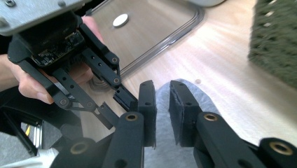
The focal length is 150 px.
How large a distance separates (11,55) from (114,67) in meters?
0.088

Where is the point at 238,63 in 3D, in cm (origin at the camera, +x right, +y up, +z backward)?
(9.4, 2.1, -15.6)

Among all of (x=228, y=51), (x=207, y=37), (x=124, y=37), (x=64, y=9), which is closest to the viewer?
(x=64, y=9)

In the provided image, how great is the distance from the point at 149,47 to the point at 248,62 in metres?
0.132

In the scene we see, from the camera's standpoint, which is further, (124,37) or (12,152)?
(12,152)

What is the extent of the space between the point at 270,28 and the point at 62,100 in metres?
0.176

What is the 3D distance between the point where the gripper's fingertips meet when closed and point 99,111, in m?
0.060

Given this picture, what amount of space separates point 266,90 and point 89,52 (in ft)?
0.551

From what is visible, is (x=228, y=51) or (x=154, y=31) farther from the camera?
(x=154, y=31)

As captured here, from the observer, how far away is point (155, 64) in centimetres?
20.7

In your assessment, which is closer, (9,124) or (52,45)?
(52,45)

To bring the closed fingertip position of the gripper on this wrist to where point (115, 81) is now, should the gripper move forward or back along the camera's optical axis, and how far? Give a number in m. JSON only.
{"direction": "forward", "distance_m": 0.044}

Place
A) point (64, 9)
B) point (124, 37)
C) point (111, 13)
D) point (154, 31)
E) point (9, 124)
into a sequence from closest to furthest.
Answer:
point (64, 9), point (154, 31), point (124, 37), point (111, 13), point (9, 124)

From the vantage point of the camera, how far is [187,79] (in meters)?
0.171

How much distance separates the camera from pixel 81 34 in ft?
0.517

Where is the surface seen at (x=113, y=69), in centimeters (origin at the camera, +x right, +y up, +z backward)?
(-3.8, 1.5, -16.5)

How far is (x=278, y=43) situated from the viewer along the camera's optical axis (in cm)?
11.3

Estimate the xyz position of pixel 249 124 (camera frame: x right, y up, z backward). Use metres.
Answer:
(0.082, -0.034, -0.122)

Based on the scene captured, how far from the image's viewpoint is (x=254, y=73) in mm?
143

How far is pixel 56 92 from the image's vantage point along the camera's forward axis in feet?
0.434

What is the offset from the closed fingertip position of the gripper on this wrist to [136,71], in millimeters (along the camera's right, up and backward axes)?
(-25, 24, -102)

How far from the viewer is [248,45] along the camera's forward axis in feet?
0.535

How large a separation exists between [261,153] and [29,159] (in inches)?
13.81

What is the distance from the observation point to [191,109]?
7.4 centimetres

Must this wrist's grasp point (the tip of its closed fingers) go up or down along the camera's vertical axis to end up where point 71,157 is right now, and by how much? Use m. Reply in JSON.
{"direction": "down", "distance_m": 0.018}

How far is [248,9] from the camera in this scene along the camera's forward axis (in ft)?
0.629

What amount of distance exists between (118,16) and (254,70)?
0.958 feet
